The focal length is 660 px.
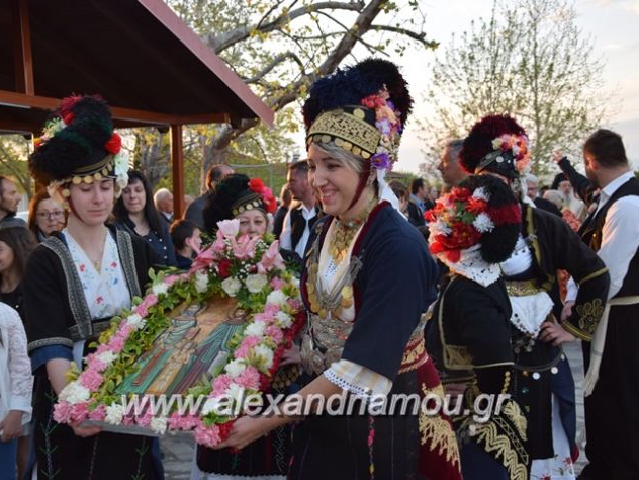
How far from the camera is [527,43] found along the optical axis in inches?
964

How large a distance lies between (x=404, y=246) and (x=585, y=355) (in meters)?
3.38

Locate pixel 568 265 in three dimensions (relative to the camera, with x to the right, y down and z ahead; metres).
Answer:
(1.55, 0.16, 4.12)

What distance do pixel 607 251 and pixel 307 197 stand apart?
3331mm

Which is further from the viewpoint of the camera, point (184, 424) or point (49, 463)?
point (49, 463)

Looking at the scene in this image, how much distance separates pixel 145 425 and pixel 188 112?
18.9 ft

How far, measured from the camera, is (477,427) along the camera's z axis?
354 centimetres

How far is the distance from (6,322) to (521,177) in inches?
136

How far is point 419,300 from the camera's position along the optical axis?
240 cm

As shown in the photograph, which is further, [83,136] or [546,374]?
[546,374]

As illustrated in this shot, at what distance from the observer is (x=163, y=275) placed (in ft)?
10.9

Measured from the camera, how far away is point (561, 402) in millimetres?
4438

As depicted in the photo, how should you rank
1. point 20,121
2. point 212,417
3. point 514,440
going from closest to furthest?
1. point 212,417
2. point 514,440
3. point 20,121

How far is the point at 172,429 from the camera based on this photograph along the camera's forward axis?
8.36ft

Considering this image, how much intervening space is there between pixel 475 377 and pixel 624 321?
6.41 ft

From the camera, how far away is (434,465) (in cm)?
270

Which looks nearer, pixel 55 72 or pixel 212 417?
pixel 212 417

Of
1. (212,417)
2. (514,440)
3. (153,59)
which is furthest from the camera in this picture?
(153,59)

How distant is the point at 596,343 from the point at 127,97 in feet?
18.5

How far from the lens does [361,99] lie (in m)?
2.56

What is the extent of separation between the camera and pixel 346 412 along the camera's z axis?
8.42ft

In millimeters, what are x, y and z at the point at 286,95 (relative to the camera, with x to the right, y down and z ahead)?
(-641, -2808, 12878)

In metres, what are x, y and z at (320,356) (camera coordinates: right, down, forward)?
(0.00, 0.47, 2.67)
